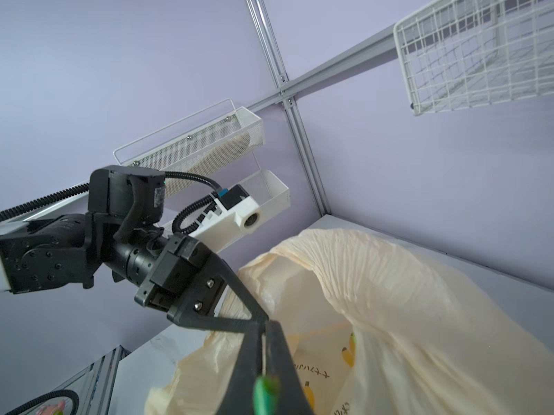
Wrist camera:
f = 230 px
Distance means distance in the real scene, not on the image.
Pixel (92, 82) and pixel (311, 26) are 50.5 centimeters apart.
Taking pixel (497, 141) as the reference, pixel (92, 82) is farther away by 14.8 centimeters.
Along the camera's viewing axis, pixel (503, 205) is 37.7 centimeters out.
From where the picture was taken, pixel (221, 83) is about 61.3 centimeters away.
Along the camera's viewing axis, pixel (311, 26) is 50.5 centimeters out.
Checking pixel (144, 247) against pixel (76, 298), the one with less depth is pixel (144, 247).
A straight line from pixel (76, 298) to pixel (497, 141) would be 90.0 centimeters long.
